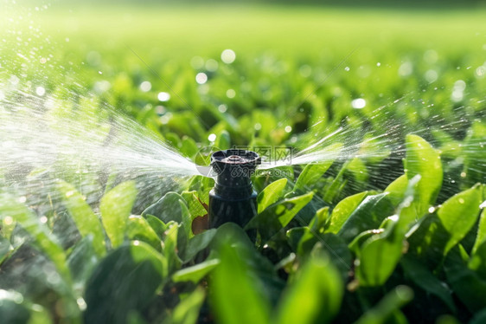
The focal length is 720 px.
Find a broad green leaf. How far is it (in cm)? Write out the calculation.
Pixel: (425, 170)
Opposite edges: (418, 136), (425, 212)
Apparent span = sqrt((425 - 418)**2 + (212 - 136)**2) = 76 px
Physical span ~ 7.4 cm
Depth = focal length * physical span / apparent span = 720 * 7.4 / 76 = 70.1 cm
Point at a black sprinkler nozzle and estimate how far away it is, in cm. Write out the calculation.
Pixel: (233, 187)
Opposite edges: (229, 221), (237, 149)
Apparent span = sqrt((237 - 229)**2 + (221 - 149)**2) = 72 px
Physical span ~ 6.7 cm
Depth = focal length * physical span / apparent span = 720 * 6.7 / 72 = 67.0 cm
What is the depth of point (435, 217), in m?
0.62
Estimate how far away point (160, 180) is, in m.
0.81
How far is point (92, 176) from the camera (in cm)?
76.9
